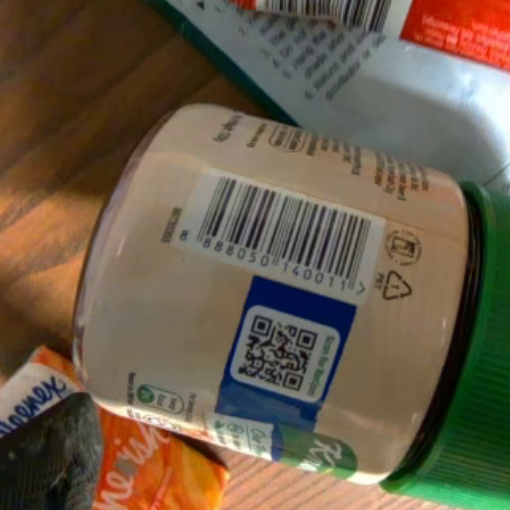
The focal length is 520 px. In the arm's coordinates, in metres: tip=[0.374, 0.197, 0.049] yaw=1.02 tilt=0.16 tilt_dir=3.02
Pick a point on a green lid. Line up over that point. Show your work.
Green lid: at (501, 445)
Going straight down, the gripper lands at: (316, 430)
Error right in the picture ≈ 0.032 m
Error up in the picture ≈ 0.004 m
Picture right, in the arm's axes = (cos(yaw), sin(yaw)) = (cos(1.02), sin(1.02)) = (0.523, 0.852)
Picture up, in the arm's axes = (-sin(yaw), cos(yaw)) = (-0.852, 0.523)
Move = error right · picture right + error up · picture up = 0.032 · (0.523, 0.852) + 0.004 · (-0.852, 0.523) = (0.013, 0.029) m
Target = tip + move = (0.374, 0.197) + (0.013, 0.029) = (0.387, 0.226) m
Distance to move = √(0.013² + 0.029²) = 0.032 m
Already lined up (within 0.02 m)? 0.032 ≥ 0.02, so no
